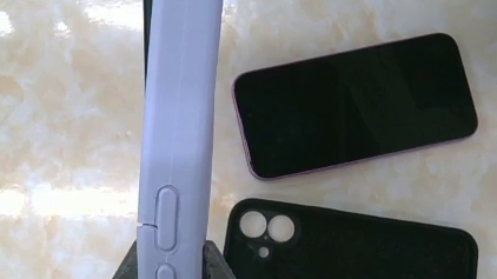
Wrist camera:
Input: Please check if the dark phone near x=333, y=110's width goes beyond 4 cm.
Output: yes
Input: In the real world, how long is the dark phone near x=333, y=110? Tell me briefly.
Output: Maybe 14.6 cm.
